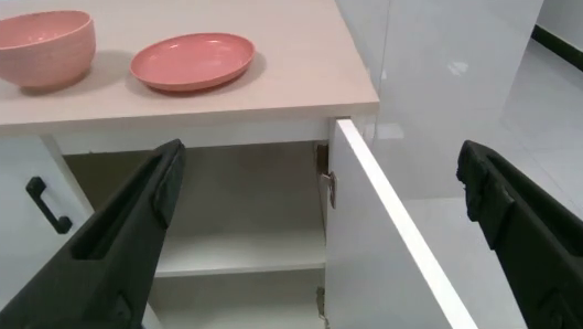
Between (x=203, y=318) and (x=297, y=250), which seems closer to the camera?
(x=297, y=250)

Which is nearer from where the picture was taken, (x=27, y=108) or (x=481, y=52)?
(x=27, y=108)

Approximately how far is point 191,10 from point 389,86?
2.033ft

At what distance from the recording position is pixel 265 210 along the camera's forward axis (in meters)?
0.756

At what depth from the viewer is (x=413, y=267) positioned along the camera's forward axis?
11.14 inches

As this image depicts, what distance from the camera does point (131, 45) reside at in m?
0.571

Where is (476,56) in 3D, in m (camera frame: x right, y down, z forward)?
(0.529, -0.307, 1.005)

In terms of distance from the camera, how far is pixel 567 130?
1.466 meters

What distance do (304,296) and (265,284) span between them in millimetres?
106

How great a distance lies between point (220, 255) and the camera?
2.248 ft

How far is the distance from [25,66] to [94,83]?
7.5cm

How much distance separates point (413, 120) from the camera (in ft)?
3.791

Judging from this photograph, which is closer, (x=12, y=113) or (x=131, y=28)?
(x=12, y=113)

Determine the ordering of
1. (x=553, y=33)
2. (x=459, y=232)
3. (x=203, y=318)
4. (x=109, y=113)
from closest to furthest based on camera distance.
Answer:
1. (x=109, y=113)
2. (x=203, y=318)
3. (x=459, y=232)
4. (x=553, y=33)

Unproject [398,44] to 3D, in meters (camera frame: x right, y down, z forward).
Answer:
(0.295, -0.331, 0.979)

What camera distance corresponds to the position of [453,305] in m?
0.251

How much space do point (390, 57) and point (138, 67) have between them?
73.9cm

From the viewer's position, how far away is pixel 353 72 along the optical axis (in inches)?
18.24

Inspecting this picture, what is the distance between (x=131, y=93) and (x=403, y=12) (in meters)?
0.744

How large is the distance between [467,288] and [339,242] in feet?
2.295

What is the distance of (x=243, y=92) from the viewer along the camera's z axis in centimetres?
44.3

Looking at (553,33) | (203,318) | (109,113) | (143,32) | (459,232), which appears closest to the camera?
(109,113)

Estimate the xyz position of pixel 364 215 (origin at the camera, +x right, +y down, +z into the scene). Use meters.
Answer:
(0.078, 0.055, 0.385)
